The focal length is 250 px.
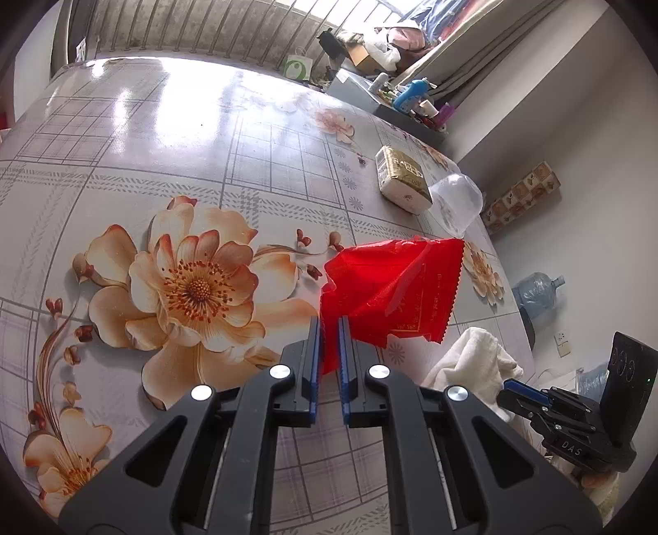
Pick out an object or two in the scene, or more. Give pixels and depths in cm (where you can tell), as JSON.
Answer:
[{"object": "water jug", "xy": [538, 294]}, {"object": "flowered table", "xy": [165, 163], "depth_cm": 13.4}, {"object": "red plastic wrapper", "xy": [395, 288], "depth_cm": 12.4}]

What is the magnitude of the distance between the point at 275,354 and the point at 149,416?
69 millimetres

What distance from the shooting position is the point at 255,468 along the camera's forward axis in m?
0.038

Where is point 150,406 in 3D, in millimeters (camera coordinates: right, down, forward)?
(-75, 61, 72)

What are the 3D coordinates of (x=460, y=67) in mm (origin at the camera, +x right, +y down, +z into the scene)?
(742, -1115, 985)

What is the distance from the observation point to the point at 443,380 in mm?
147

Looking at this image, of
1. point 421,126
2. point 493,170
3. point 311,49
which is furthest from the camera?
point 311,49

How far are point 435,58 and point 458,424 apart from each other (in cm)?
151.7

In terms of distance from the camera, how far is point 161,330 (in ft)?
0.301

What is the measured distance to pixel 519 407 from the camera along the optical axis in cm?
14.5

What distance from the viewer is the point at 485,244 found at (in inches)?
13.82

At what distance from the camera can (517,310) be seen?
0.307 metres

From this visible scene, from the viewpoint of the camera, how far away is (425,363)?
16.0cm

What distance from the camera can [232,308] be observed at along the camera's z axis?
0.116 m

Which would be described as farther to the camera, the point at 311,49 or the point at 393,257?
the point at 311,49

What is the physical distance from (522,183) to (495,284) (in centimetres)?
140.8

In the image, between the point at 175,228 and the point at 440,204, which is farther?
the point at 440,204

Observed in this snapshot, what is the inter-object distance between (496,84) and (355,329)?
157.8 centimetres
